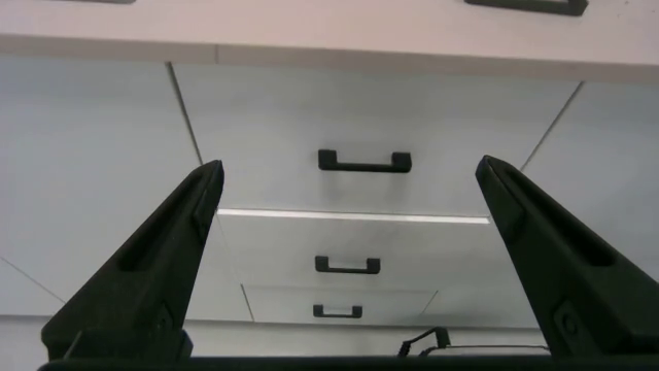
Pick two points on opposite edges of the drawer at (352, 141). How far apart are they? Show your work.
Real span ~ 35.7 cm
Opposite edges: (196, 135), (533, 148)
Span in the image = sqrt((533 - 196)**2 + (148 - 135)**2) = 337 px
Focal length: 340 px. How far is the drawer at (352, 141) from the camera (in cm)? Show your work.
Distance from the camera = focal length * real span / span in the image = 340 * 35.7 / 337 = 36.0 cm
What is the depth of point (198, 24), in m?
0.276
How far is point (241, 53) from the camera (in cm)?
27.0
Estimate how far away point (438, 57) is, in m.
0.269
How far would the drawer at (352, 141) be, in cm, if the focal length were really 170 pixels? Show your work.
Distance from the camera = focal length * real span / span in the image = 170 * 35.7 / 337 = 18.0 cm
